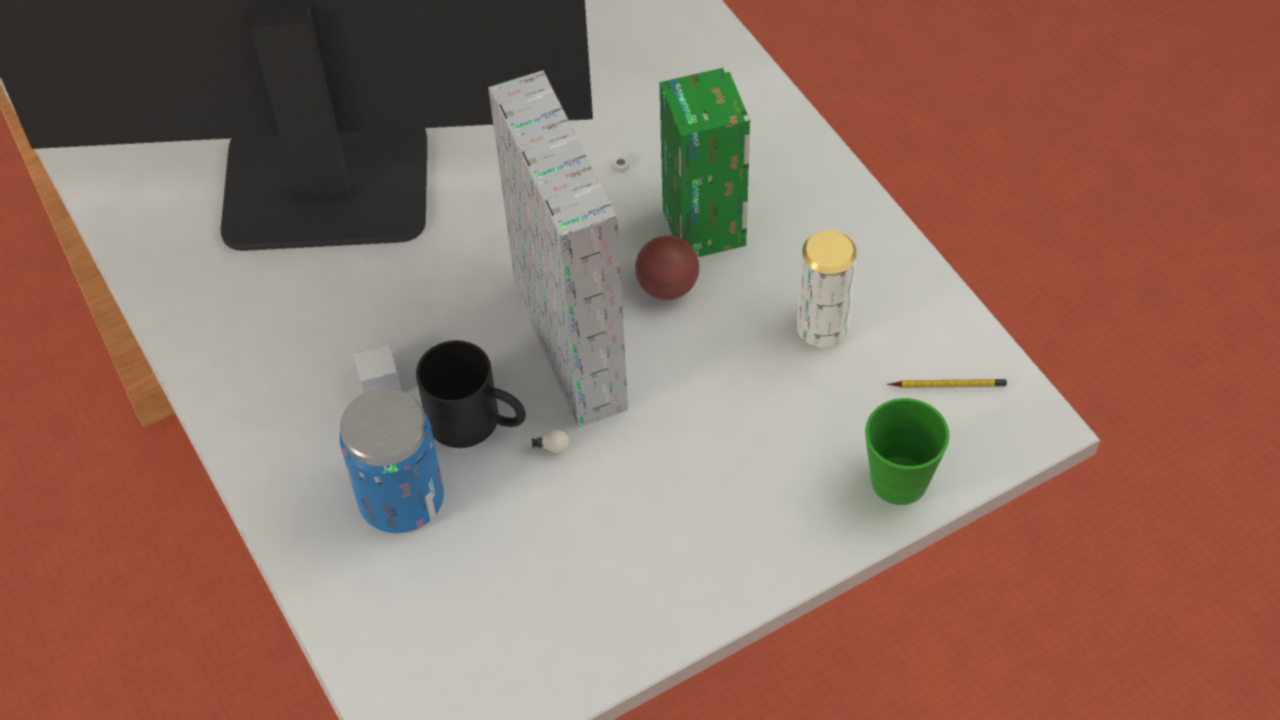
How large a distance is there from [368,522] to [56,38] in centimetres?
56.9

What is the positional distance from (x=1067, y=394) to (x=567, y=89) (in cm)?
112.1

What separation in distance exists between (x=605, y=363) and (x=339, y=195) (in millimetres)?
408

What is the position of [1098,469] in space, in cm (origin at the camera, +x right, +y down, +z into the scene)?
(65.0, 15.5, 273.8)

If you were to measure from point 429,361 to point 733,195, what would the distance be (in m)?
0.355

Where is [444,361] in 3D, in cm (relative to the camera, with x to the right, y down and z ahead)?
(-19.3, 0.1, 191.0)

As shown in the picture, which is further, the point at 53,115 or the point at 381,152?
the point at 381,152

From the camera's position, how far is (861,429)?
6.288 ft

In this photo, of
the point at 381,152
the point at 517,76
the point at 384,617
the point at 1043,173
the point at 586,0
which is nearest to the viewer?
the point at 384,617

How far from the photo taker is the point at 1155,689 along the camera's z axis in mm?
2545

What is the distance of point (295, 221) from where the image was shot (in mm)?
2073

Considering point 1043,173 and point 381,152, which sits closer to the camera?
point 381,152

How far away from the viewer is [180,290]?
2.037m

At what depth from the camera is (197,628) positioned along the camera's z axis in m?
2.632

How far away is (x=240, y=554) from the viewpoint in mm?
2696

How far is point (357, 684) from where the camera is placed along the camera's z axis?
1.774 meters

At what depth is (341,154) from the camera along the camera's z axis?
2047mm
